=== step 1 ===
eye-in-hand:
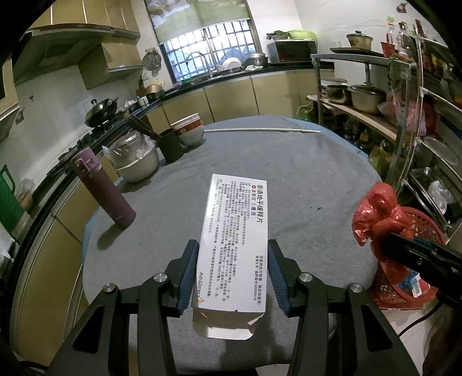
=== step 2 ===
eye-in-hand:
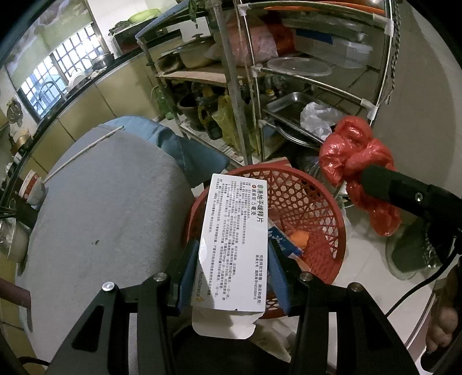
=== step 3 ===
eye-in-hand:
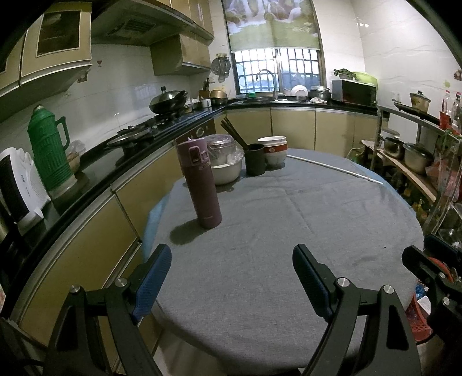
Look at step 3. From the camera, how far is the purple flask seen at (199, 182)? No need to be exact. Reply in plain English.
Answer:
Around 38 centimeters.
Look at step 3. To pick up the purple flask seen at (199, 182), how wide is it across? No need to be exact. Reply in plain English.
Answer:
About 6 centimeters, judging by the image.
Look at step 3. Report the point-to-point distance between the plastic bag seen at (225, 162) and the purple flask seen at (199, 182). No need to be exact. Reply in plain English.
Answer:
Estimated: 21 centimeters.
